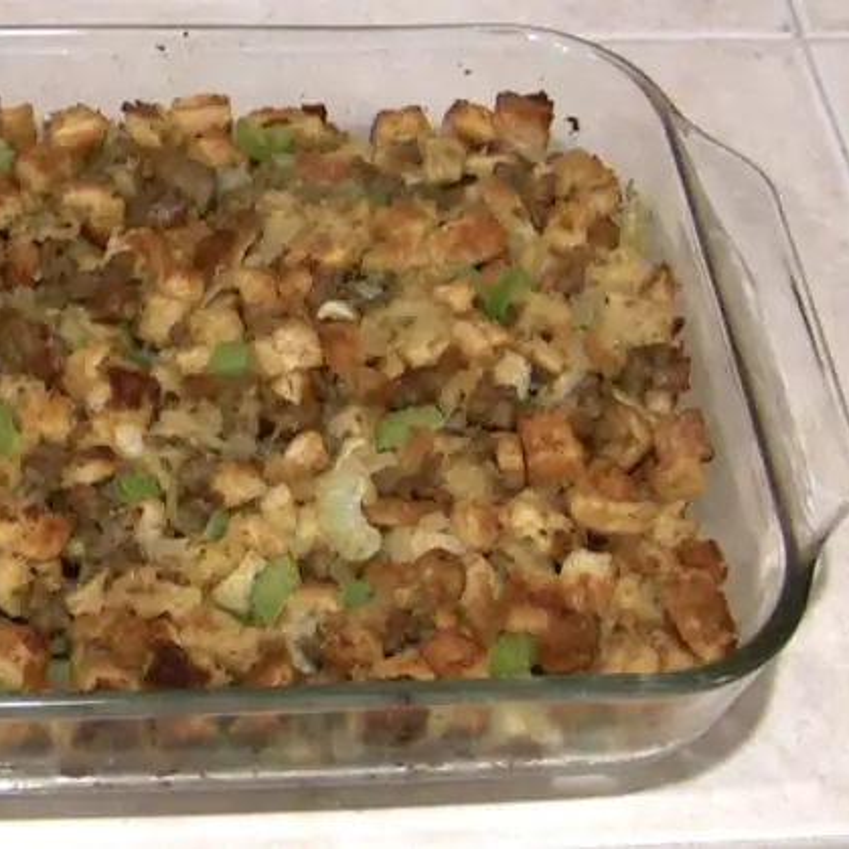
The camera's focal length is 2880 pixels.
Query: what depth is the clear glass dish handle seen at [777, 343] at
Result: 70 centimeters
